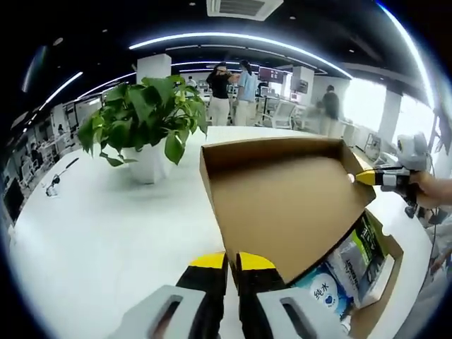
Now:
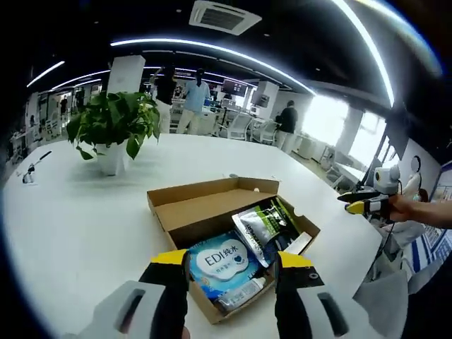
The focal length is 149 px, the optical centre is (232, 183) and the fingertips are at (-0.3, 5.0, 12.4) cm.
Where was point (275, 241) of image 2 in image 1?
[368, 271]
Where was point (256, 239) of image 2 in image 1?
[352, 274]
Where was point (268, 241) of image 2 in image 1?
[363, 274]
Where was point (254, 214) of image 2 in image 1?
[352, 242]
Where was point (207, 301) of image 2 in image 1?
out of view
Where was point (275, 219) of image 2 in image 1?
[367, 244]
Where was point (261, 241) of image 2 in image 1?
[357, 275]
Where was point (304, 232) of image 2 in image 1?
[389, 254]
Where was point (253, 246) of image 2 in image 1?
[348, 281]
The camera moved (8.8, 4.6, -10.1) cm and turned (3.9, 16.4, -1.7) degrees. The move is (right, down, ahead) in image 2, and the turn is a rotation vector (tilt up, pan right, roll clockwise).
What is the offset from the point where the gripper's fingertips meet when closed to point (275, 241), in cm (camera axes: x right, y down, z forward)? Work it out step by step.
Same point in image 1: (368, 271)
Lens distortion: too large to triangulate
Depth ≈ 28.1 cm
Right of the camera ≈ 8.6 cm
Down from the camera ≈ 11.9 cm
Offset = (right, down, depth) − fingertips = (8.6, 11.9, 28.1) − (-0.3, 5.0, 12.4) = (8.9, 6.9, 15.7) cm
Would the fingertips close on that exact spot? no
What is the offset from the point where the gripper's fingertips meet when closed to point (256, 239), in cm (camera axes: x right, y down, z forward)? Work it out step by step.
Same point in image 1: (352, 274)
Lens distortion: too large to triangulate
Depth ≈ 26.8 cm
Right of the camera ≈ 4.5 cm
Down from the camera ≈ 10.8 cm
Offset = (right, down, depth) − fingertips = (4.5, 10.8, 26.8) − (-0.3, 5.0, 12.4) = (4.8, 5.8, 14.4) cm
Would the fingertips close on that exact spot? no
